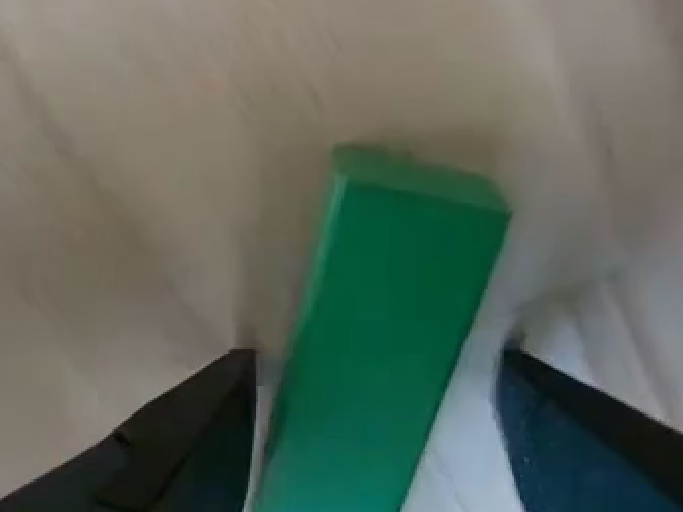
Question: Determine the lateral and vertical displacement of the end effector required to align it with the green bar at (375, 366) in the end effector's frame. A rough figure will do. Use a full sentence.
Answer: Before approaching the green bar at (375, 366), the arm must first move 4 mm left and 11 mm up.

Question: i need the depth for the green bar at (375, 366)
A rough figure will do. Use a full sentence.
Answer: The green bar at (375, 366) has a depth from the camera of 93 mm.

